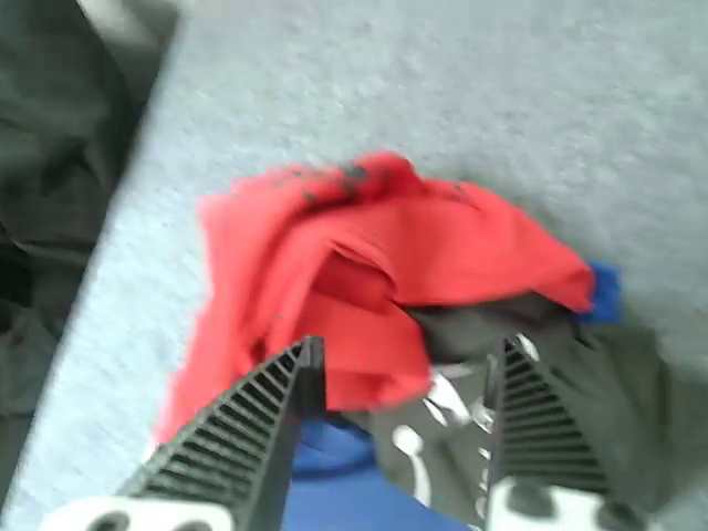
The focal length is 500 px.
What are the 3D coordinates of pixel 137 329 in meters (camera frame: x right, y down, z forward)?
(-0.177, 0.051, 0.413)

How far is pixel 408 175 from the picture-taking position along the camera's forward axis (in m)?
0.264

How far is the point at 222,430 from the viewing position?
9.3 cm

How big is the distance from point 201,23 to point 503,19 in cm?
29.3

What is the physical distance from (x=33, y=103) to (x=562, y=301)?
0.465 meters

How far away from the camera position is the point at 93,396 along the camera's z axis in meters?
0.407

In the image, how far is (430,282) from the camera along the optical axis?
24.2cm

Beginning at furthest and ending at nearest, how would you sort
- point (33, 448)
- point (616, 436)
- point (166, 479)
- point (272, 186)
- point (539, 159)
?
point (33, 448) > point (539, 159) > point (616, 436) > point (272, 186) > point (166, 479)

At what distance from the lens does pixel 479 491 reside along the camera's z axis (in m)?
0.238

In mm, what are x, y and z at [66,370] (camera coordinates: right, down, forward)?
(-242, 87, 425)

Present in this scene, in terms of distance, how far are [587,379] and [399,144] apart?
216 mm

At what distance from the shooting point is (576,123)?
0.344 m

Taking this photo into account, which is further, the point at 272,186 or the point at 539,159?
the point at 539,159

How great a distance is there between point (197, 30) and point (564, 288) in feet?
1.426

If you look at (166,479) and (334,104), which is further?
(334,104)

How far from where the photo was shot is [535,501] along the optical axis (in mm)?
76

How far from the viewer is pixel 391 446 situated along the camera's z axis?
231 millimetres

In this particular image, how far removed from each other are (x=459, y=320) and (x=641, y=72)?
0.234 m

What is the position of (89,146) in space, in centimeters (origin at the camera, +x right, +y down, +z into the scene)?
(-24.4, -11.2, 46.6)

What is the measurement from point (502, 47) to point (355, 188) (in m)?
0.241

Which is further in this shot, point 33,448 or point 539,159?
point 33,448

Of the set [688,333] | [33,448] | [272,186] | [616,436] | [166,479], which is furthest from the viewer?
[33,448]

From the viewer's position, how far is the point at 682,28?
34.0 centimetres
